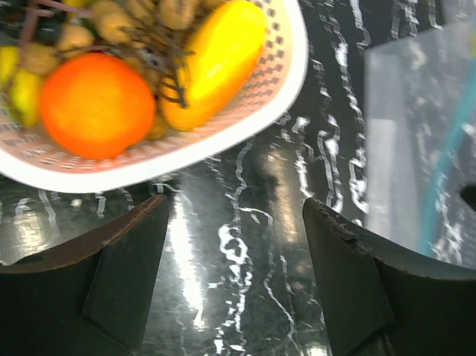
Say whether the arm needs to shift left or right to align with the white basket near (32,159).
left
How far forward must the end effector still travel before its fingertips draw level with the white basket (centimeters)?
4.3
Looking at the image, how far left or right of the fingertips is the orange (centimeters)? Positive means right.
-9.2
